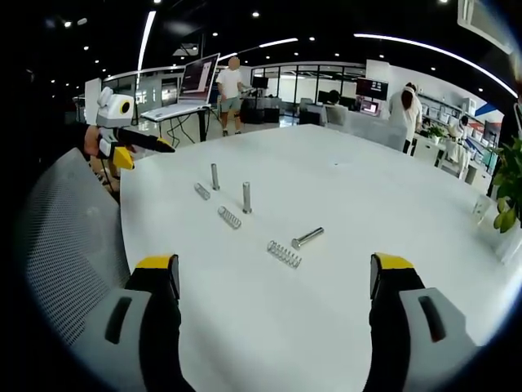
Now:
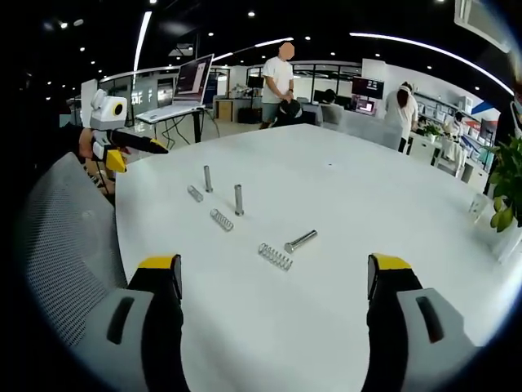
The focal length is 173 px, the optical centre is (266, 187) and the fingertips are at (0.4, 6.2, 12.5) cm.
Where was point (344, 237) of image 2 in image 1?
[349, 235]
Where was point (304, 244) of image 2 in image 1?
[310, 241]
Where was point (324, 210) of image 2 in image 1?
[329, 208]
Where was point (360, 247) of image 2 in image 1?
[363, 246]
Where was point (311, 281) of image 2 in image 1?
[318, 278]
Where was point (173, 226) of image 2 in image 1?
[179, 224]
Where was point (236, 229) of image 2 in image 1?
[243, 226]
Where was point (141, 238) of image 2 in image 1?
[146, 235]
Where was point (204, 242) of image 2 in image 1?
[211, 240]
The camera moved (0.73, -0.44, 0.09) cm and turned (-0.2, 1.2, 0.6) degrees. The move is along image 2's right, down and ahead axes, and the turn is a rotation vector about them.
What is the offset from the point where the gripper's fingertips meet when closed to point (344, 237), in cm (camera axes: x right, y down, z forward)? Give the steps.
In image 1: (349, 235)
Lens distortion: too large to triangulate
Estimated depth ~ 27.9 cm
Right of the camera ~ 14.0 cm
Down from the camera ~ 9.0 cm
From the fingertips = (right, down, depth) - fingertips = (14.0, 9.0, 27.9) - (0.4, 6.2, 12.5) = (13.6, 2.8, 15.4) cm
Would closing now pinch that exact spot? no
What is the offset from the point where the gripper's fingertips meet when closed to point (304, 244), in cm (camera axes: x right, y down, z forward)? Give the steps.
In image 1: (310, 241)
Lens distortion: small
With the camera's turn undone = (310, 241) rotated by (0.2, -1.2, -0.6) degrees = (307, 240)
Shift in y = 240 - 244 = -4 px, too small to triangulate
Estimated depth ~ 26.4 cm
Right of the camera ~ 6.1 cm
Down from the camera ~ 9.3 cm
From the fingertips = (right, down, depth) - fingertips = (6.1, 9.3, 26.4) - (0.4, 6.2, 12.5) = (5.7, 3.1, 13.9) cm
Would closing now pinch that exact spot? no
